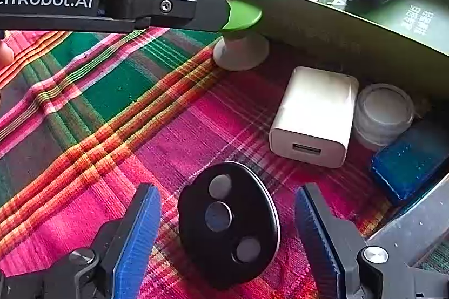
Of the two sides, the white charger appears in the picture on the right.
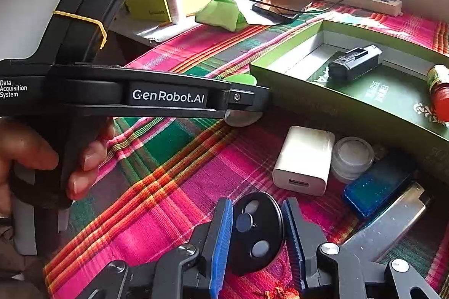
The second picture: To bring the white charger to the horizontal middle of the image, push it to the left.
